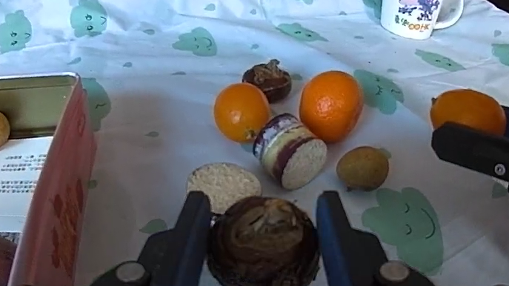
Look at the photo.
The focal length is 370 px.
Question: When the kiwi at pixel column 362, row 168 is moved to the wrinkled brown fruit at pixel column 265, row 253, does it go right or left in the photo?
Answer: Left.

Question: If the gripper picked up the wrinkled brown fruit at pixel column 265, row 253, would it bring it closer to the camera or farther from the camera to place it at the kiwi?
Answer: Farther.

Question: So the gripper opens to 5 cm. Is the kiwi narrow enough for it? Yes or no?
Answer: Yes.

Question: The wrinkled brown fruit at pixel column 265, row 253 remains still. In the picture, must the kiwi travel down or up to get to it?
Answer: Down.

